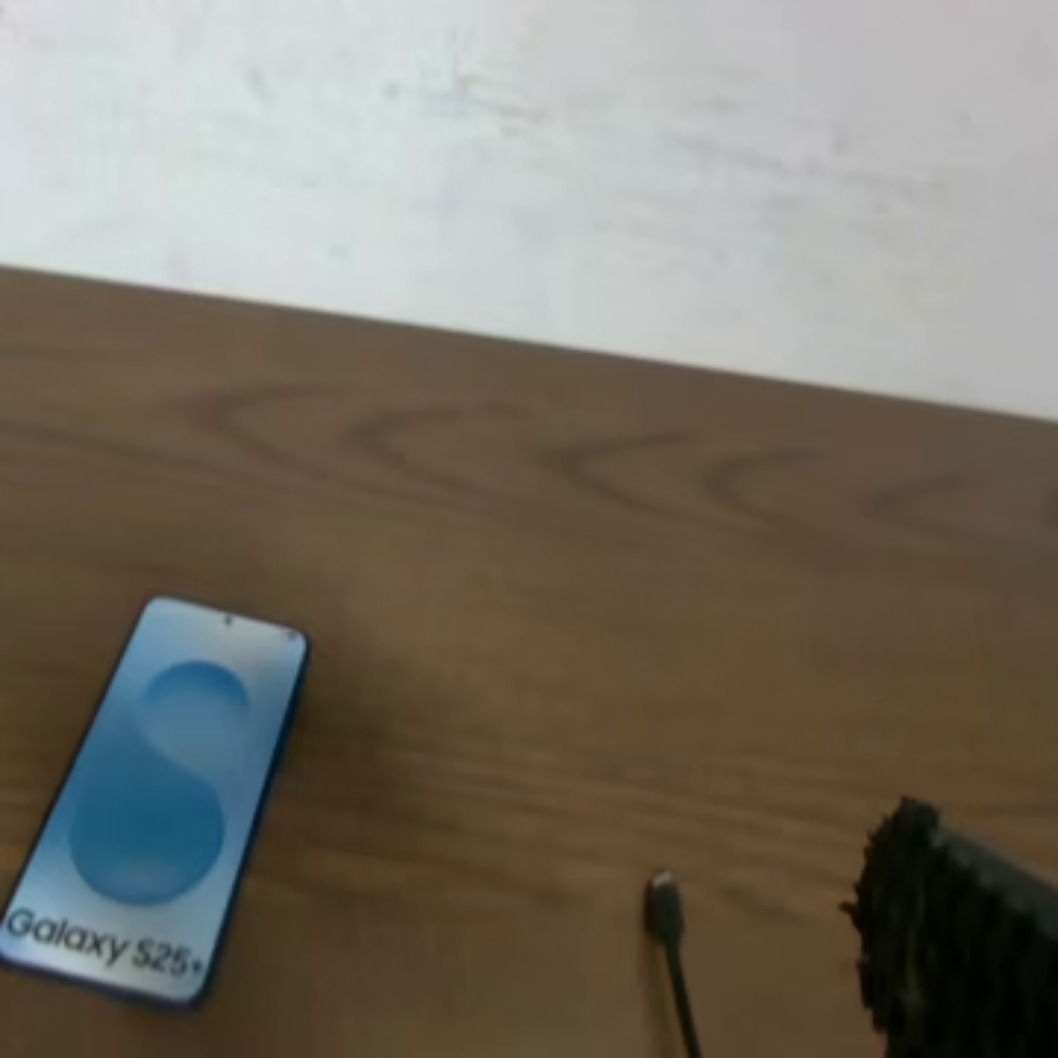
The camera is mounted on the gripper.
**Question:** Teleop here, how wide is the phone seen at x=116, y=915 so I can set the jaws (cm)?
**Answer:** 7.3

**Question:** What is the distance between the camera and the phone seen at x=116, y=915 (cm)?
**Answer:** 32.8

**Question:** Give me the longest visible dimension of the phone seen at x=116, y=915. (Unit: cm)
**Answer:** 15.2

